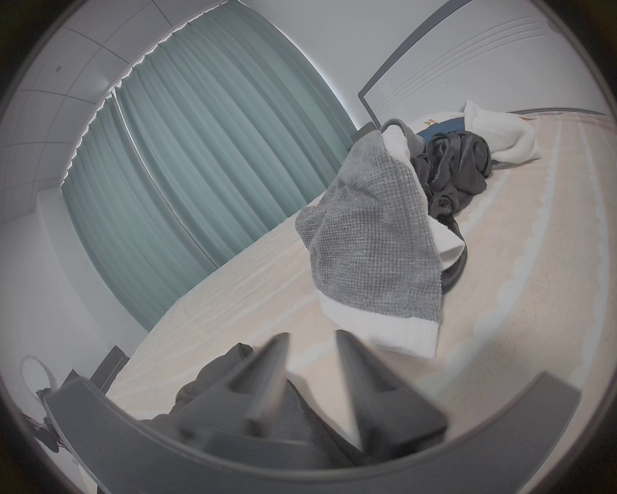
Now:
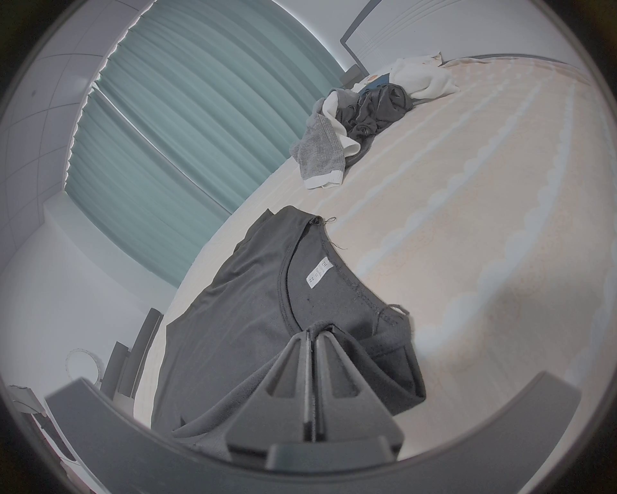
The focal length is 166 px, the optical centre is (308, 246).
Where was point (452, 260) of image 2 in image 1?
out of view
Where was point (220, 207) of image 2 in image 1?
[207, 258]
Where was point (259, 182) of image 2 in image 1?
[253, 238]
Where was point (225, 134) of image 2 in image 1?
[226, 180]
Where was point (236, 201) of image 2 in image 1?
[226, 254]
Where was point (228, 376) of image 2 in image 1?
out of view
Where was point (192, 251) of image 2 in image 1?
[169, 297]
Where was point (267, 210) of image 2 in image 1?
[239, 343]
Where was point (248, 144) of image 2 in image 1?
[249, 195]
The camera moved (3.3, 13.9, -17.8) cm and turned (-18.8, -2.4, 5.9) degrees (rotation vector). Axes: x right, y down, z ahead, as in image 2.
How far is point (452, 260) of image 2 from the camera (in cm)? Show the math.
Same point in image 1: out of view, so can't triangulate
Estimated depth ~ 8.8 cm
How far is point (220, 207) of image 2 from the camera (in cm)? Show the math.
Same point in image 1: (207, 258)
Lens distortion: too large to triangulate
Estimated depth ~ 158.3 cm
